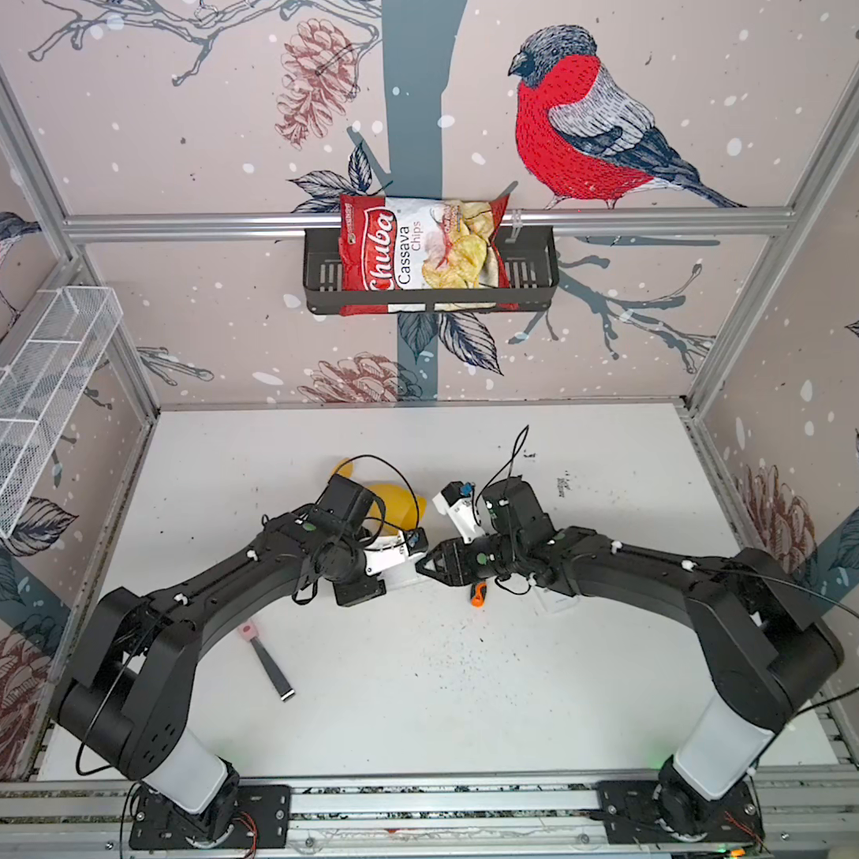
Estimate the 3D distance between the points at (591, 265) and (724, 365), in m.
0.385
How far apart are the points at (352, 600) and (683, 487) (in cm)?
69.7
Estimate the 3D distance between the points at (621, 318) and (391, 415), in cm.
50.6
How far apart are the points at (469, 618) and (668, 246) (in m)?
0.734
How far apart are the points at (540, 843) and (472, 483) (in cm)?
47.2
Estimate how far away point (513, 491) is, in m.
0.730
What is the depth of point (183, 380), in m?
1.230
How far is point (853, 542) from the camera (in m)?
0.848
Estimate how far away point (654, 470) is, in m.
1.111
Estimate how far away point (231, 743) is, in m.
0.810
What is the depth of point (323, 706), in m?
0.848
